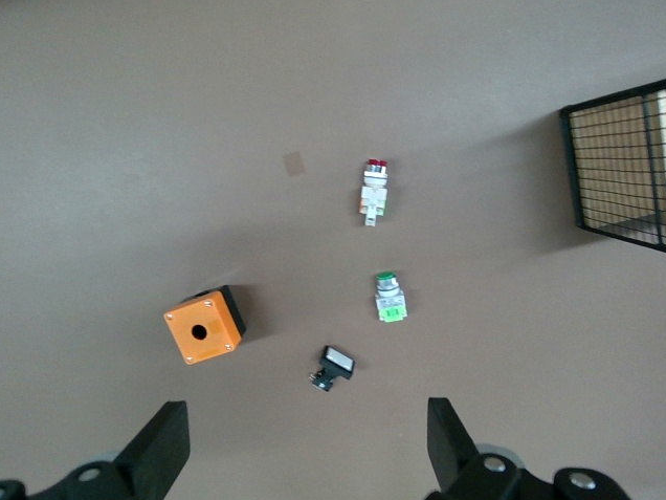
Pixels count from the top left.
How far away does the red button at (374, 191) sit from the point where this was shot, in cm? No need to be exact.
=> about 51 cm
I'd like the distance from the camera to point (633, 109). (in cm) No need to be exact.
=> about 43 cm
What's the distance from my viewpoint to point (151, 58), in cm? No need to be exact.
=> about 52 cm
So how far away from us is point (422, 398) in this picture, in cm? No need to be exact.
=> about 60 cm
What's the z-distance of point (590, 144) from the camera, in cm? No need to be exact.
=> about 49 cm
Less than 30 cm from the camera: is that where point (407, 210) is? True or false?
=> false
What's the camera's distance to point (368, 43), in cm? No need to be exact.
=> about 50 cm
